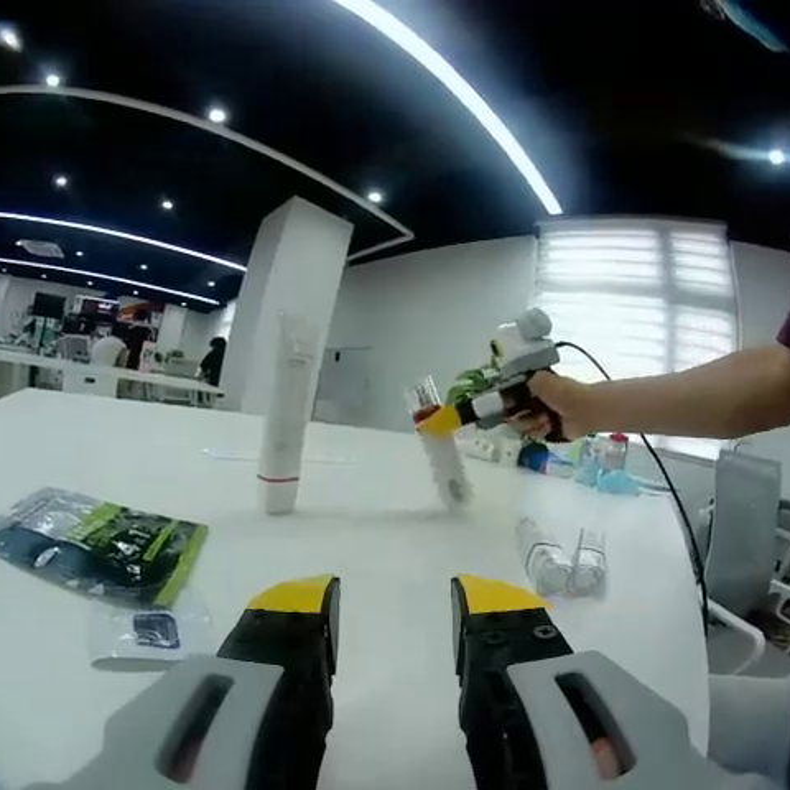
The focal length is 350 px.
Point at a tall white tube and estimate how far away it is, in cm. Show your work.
Location: (300, 336)
Edge pixels: (267, 412), (308, 418)
Size in pixels = √((308 - 267)² + (418 - 412)²) = 41 px
Physical size ≈ 3.7 cm
Depth = focal length × physical size / size in pixels = 350 × 3.7 / 41 = 31.6 cm
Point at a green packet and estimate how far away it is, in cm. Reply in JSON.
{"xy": [106, 550], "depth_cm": 14.4}
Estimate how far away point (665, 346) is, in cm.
180.8
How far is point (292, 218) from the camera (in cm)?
254.7
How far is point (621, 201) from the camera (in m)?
1.95
